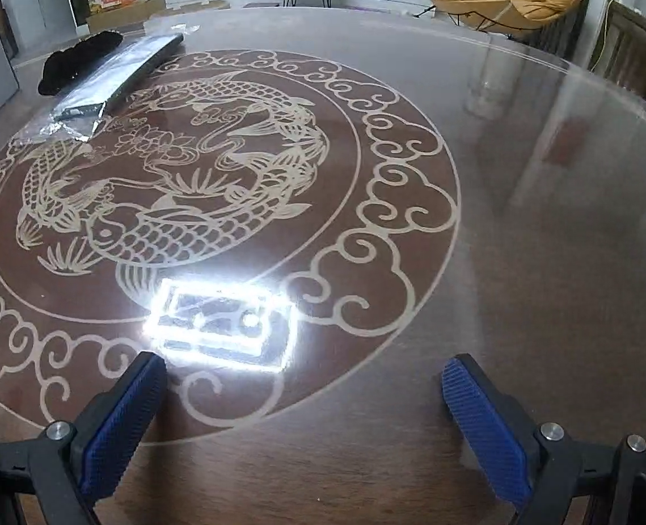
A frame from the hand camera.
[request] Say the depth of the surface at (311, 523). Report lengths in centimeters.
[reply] Roughly 8.8 cm from the viewpoint.
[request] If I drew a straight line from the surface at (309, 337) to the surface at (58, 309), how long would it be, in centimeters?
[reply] 11.6 cm
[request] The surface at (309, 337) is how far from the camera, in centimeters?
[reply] 12.7 cm, roughly.
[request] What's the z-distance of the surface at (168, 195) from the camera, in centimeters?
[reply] Roughly 16.8 cm from the viewpoint.
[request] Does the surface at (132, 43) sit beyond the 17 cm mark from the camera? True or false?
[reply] True.
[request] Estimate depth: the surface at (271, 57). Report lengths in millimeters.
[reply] Estimated at 275 mm.
